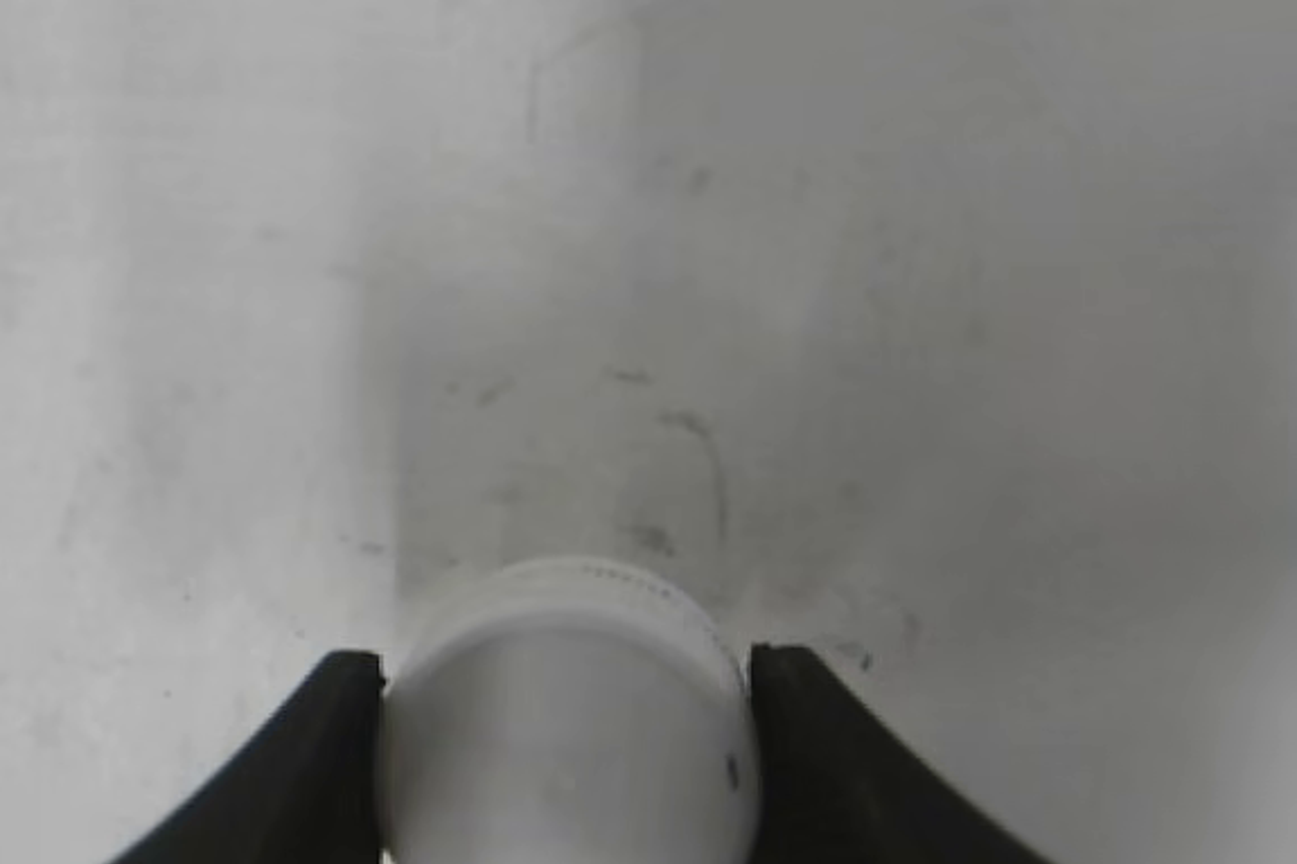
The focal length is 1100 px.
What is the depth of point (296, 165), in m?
0.122
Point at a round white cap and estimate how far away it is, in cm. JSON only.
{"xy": [569, 761], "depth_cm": 10.8}
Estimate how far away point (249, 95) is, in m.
0.120
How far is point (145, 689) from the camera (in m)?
0.145
